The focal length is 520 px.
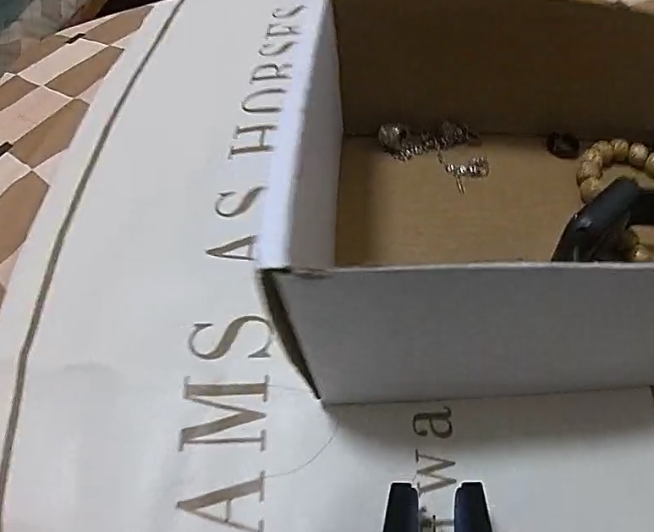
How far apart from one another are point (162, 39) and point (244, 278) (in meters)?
0.205

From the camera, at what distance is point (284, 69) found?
9.95 inches

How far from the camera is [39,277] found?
19.6 centimetres

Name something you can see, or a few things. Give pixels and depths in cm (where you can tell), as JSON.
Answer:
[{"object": "black watch", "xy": [648, 215], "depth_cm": 15.4}, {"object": "white cardboard box", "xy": [597, 329], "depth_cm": 10.5}, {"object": "wooden bead bracelet", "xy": [623, 164]}]

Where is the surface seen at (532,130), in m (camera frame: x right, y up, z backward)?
(0.083, 0.059, -0.201)

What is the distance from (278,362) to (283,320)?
58mm

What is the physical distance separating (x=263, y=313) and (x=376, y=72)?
0.097 metres

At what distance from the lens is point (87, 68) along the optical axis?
293 mm

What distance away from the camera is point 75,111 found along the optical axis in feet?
0.866

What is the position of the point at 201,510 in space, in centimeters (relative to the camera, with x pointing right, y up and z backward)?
(-3.9, -6.8, -13.5)

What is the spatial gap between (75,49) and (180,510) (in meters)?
0.321

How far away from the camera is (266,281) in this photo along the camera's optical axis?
0.095 meters

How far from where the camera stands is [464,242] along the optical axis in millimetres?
176

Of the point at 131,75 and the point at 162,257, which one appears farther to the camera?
the point at 131,75

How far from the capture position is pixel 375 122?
0.205m

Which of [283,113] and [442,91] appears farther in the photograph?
[442,91]

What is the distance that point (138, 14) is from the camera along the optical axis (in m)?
0.330
